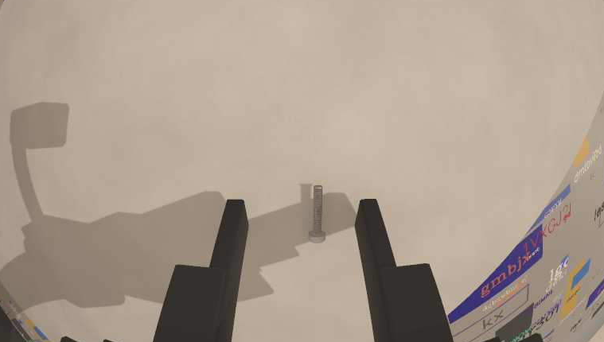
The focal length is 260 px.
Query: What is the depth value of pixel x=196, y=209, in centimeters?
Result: 11.5 cm
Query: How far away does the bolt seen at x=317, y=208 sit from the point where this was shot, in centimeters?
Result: 10.9 cm
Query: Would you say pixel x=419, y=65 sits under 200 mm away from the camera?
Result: yes
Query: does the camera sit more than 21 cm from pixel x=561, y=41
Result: no
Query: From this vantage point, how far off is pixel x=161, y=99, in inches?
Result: 4.1 in
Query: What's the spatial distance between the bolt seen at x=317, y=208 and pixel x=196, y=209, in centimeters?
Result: 5.7 cm
